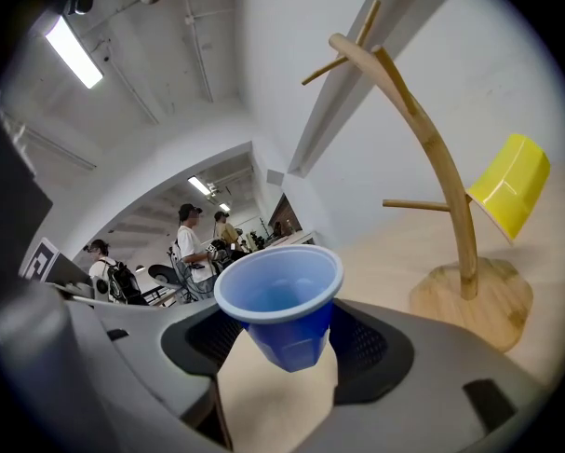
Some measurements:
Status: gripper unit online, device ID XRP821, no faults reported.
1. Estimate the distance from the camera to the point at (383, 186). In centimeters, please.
72.7cm
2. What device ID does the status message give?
The device ID is XRP821.
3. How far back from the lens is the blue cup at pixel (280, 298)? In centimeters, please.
10.2cm
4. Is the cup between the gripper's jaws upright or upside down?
It is upright, with its open top facing up.
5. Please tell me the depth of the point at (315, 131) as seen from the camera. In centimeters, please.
99.5cm
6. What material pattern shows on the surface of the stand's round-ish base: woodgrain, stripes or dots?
Woodgrain
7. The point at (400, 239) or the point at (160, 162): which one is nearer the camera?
the point at (400, 239)
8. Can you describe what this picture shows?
A gripper holds a blue cup near a wooden stand with a yellow cup hanging on one of its pegs, while several people are in the room behind.
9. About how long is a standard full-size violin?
A full-size violin is about 60 centimetres long.
